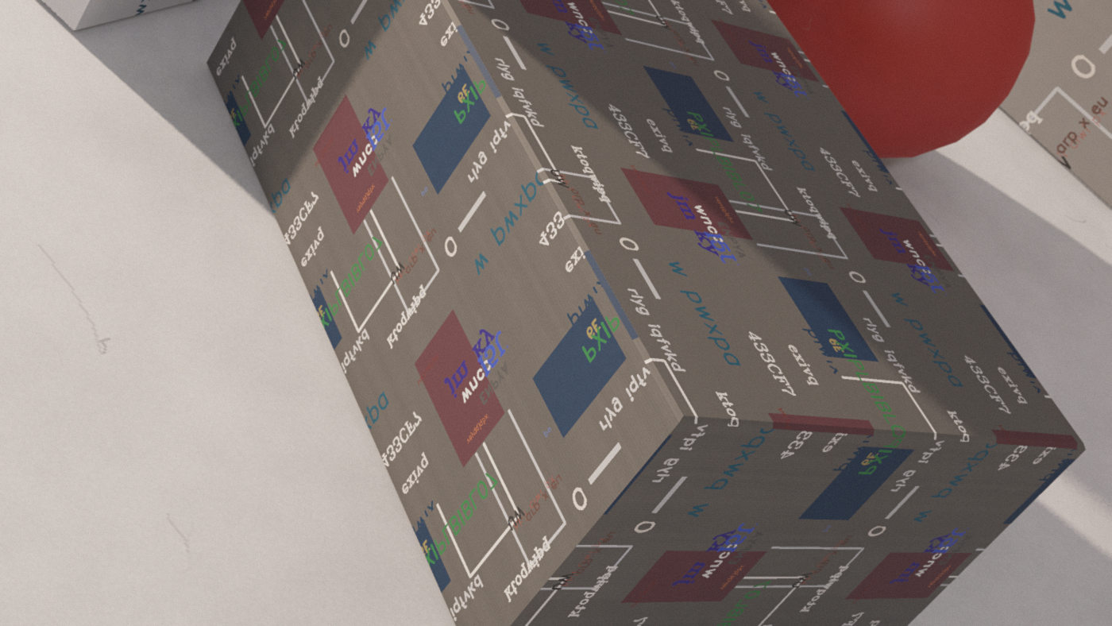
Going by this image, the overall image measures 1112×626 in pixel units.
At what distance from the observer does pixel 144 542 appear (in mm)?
305

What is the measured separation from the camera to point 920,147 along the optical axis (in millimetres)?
534

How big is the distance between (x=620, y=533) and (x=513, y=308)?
0.141 feet

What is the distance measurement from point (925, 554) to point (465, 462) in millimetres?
94

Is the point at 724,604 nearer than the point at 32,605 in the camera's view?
No

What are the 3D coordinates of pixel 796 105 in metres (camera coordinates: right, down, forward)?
(0.050, -0.043, 0.397)

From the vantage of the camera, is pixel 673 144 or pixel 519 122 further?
pixel 673 144

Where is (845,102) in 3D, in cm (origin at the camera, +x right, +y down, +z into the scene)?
(7.8, -5.7, 52.0)

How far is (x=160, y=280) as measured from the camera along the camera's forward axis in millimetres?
353

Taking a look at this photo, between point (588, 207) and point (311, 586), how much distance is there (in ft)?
0.256

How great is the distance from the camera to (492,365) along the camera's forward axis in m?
0.326

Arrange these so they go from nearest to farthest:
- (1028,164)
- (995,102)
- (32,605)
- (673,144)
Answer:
1. (32,605)
2. (673,144)
3. (995,102)
4. (1028,164)

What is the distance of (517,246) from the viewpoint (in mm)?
324

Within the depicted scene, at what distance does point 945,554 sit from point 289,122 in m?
0.154

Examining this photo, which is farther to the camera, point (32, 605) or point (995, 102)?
point (995, 102)

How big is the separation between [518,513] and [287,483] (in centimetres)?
4.3

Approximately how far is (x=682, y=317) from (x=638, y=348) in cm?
1.6

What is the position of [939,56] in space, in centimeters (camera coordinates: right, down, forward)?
(10.2, -6.8, 50.9)

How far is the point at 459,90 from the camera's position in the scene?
0.340 metres

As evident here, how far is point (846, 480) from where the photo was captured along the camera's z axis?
1.071 ft

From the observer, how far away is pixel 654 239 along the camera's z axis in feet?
1.065

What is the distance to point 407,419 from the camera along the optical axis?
1.129ft

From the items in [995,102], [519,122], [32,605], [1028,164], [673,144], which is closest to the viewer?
[32,605]
